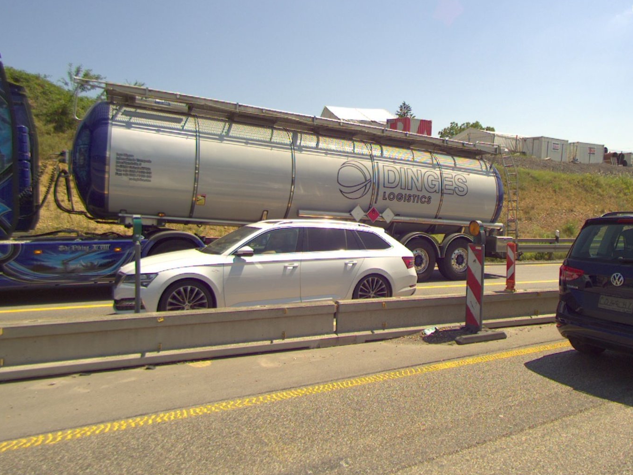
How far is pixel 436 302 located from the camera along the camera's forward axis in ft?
20.7

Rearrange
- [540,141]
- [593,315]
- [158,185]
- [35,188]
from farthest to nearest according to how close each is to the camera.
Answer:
[540,141], [158,185], [35,188], [593,315]

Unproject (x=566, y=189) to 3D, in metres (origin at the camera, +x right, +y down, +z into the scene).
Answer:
(17.11, -3.13, 30.52)

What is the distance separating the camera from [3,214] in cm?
796

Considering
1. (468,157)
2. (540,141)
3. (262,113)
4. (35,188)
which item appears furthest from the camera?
(540,141)

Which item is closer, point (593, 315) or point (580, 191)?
point (593, 315)

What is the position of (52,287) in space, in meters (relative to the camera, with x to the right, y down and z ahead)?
(-5.10, 0.93, 9.38)

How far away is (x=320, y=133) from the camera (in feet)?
35.2

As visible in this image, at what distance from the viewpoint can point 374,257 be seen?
291 inches

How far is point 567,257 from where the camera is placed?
404cm

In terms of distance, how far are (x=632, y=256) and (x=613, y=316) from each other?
1.07 m

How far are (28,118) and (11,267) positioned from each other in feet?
7.89

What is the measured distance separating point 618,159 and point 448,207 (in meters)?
60.2

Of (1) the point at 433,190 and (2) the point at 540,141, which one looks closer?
(1) the point at 433,190

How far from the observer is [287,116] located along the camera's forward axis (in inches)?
411

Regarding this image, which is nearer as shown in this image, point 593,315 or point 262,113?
point 593,315

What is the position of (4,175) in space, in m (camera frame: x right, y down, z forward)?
(-5.12, -0.99, 7.95)

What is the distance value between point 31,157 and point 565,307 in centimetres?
833

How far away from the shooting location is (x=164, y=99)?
9.20 metres

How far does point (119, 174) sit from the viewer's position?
28.8ft

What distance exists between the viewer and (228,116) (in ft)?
32.7

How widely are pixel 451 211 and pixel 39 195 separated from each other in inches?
358

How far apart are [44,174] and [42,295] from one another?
6.80 feet
